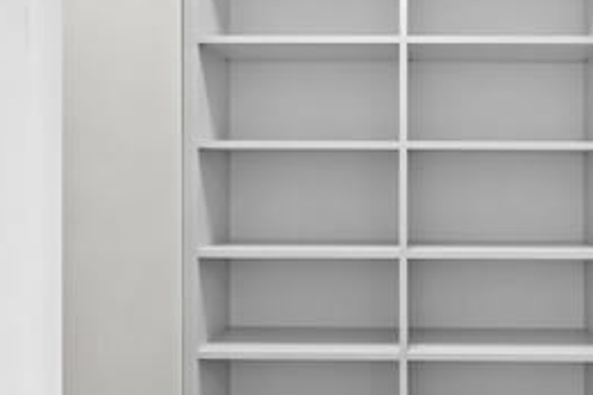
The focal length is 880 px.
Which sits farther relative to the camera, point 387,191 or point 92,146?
point 387,191

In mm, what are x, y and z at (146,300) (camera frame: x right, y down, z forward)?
(-358, 253, 2222)

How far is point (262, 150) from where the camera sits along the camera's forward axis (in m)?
2.81

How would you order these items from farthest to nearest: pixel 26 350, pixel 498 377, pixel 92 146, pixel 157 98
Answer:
pixel 498 377, pixel 157 98, pixel 92 146, pixel 26 350

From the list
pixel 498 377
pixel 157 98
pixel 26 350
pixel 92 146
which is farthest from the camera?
pixel 498 377

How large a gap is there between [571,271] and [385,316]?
639 millimetres

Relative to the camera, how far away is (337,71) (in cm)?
291

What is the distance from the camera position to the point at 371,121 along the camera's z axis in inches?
114

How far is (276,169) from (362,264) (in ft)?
1.39

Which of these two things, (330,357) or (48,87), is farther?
(330,357)

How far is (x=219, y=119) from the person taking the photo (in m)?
2.81

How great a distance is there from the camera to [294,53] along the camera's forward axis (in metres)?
2.75

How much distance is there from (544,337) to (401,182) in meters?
0.70

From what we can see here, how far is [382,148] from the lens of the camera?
2.49 meters

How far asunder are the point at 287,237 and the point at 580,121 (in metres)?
1.04

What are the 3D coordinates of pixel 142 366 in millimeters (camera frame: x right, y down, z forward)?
(-362, 407, 2181)

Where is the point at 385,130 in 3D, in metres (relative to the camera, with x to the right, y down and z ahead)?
(0.30, -0.22, 2.90)

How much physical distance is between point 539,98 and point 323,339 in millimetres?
1056

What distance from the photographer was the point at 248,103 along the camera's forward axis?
295 cm

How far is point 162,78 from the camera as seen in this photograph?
2354mm

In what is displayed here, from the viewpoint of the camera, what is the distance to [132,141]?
214 cm

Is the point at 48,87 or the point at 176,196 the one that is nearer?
the point at 48,87

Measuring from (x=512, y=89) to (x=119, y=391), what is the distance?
1579 millimetres
